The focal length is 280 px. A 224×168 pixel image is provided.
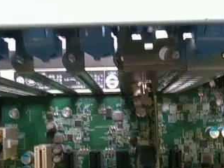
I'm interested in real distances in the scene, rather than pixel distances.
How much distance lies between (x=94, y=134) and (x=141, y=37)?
0.403ft

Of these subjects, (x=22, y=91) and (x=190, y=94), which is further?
(x=190, y=94)

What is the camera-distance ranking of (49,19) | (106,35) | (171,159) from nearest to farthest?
(49,19) → (106,35) → (171,159)

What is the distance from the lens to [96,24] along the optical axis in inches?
2.76

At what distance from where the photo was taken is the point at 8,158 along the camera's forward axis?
0.708 ft

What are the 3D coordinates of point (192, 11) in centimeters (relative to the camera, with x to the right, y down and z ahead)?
(2.0, -1.7, 6.8)

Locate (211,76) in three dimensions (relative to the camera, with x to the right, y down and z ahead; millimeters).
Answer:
(45, -3, 123)

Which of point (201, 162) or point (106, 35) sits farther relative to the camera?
point (201, 162)

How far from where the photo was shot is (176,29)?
106 mm

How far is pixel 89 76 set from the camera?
133mm

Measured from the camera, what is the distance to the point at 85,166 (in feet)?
0.698

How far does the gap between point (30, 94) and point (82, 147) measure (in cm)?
5.7

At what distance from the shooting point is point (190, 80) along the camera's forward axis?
5.33 inches

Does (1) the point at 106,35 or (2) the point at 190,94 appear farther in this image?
(2) the point at 190,94

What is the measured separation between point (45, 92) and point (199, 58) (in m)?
0.122

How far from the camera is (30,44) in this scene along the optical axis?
0.100 meters

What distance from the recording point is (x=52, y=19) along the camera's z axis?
7.0cm

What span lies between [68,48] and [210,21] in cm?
5.8

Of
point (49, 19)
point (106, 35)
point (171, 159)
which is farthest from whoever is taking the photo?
point (171, 159)

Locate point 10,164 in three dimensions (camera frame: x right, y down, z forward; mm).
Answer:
(-81, 63, 215)

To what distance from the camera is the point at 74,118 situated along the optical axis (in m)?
0.218
